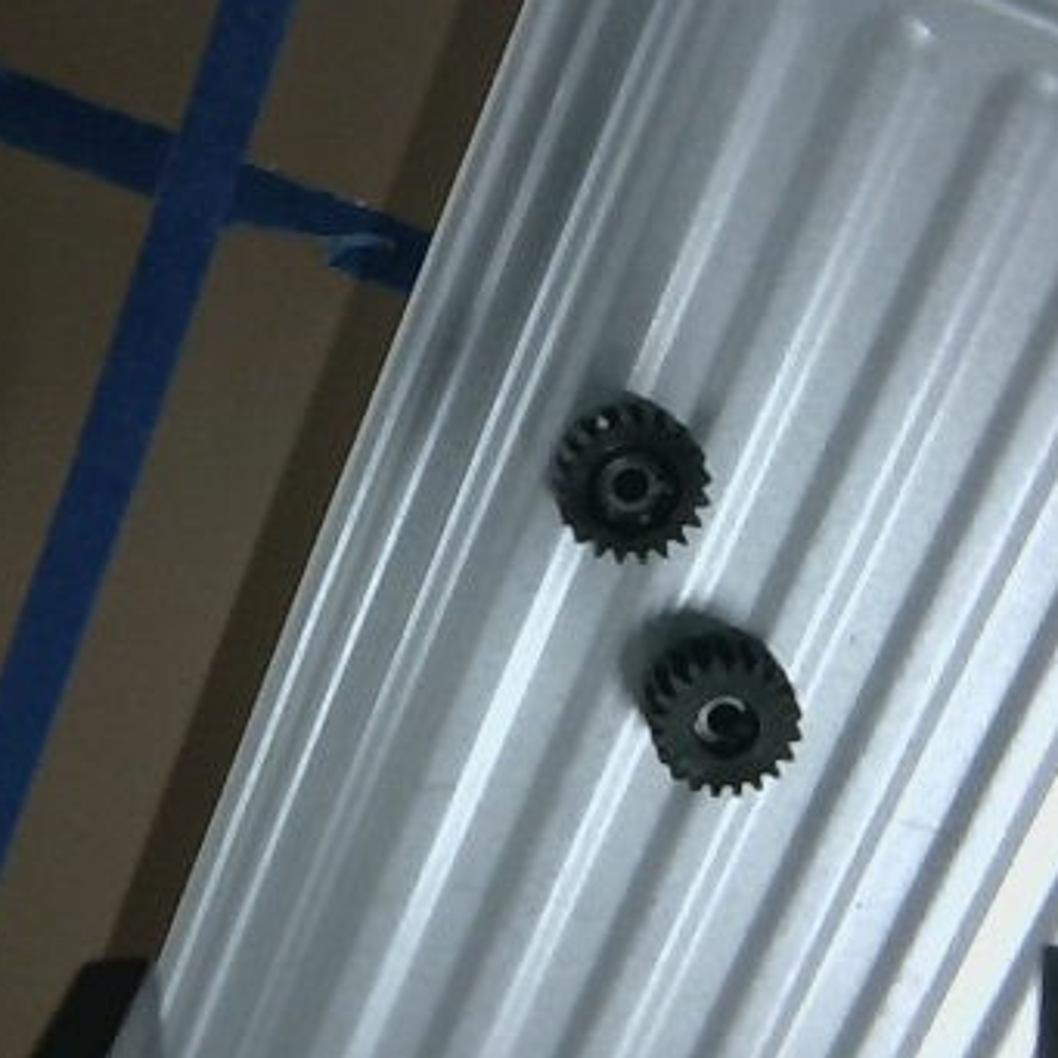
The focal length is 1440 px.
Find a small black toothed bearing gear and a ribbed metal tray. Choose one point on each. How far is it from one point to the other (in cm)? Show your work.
Small black toothed bearing gear: pixel (634, 479), depth ≈ 19.5 cm
Ribbed metal tray: pixel (1006, 178), depth ≈ 19.5 cm
Difference across the image ≈ 6.5 cm
Depth difference = 19.5 - 19.5 = 0.0 cm
Distance = √(difference across the image² + depth difference²) = √(6.5² + 0.0²) = 6.5 cm
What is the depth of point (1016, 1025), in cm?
21.8
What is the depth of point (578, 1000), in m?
0.219
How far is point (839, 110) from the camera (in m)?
0.194
